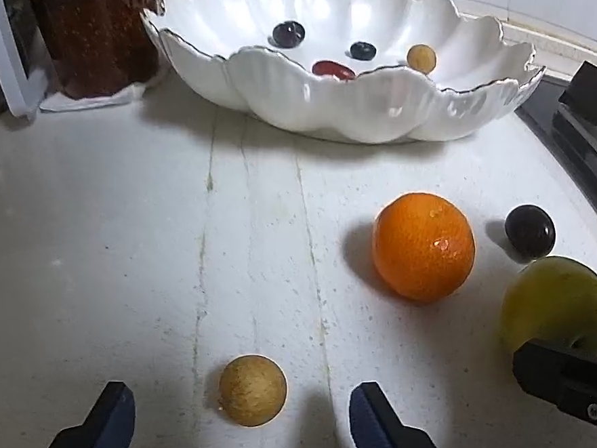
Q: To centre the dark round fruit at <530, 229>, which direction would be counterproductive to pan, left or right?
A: left
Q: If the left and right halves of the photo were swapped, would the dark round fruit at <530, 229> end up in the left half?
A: yes
